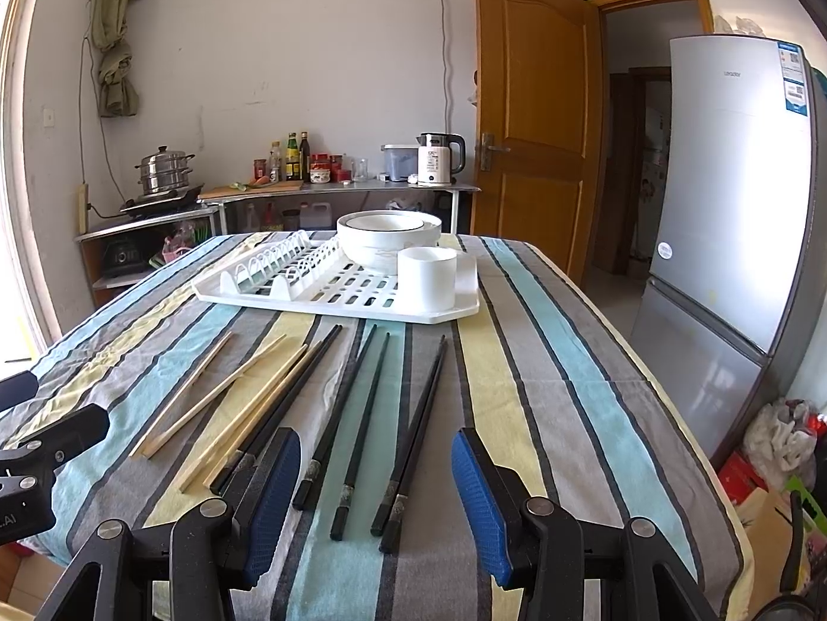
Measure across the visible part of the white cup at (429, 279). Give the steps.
Real span: about 6.4 cm
Edges: (398, 279), (455, 279)
Apparent span = 455 - 398 = 57 px
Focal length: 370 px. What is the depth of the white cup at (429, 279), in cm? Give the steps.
Distance = focal length * real span / apparent span = 370 * 6.4 / 57 = 41.5 cm
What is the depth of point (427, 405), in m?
0.286
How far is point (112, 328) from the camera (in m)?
0.404
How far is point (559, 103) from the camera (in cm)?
135.3
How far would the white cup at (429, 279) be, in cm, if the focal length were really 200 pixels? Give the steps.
Distance = focal length * real span / apparent span = 200 * 6.4 / 57 = 22.5 cm
